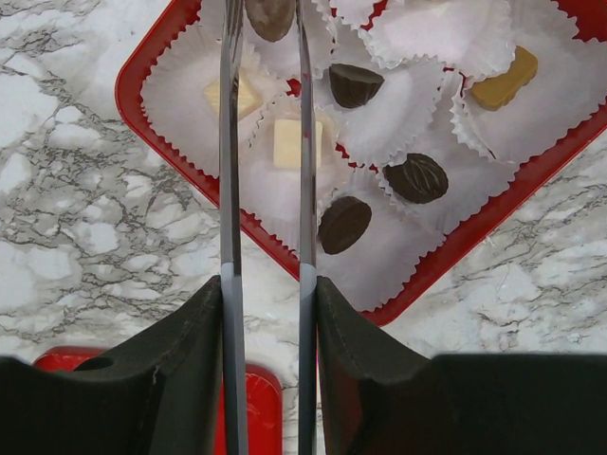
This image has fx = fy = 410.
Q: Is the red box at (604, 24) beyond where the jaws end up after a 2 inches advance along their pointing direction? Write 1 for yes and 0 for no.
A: 1
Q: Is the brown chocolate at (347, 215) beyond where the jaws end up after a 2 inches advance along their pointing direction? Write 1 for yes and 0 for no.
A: 1
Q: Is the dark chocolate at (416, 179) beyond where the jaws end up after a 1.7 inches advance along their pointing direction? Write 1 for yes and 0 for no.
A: 1
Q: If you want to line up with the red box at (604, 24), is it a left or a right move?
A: That's right.
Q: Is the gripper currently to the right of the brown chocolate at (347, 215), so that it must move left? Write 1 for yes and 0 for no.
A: 0
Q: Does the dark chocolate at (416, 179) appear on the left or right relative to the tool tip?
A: From what I can see, right.
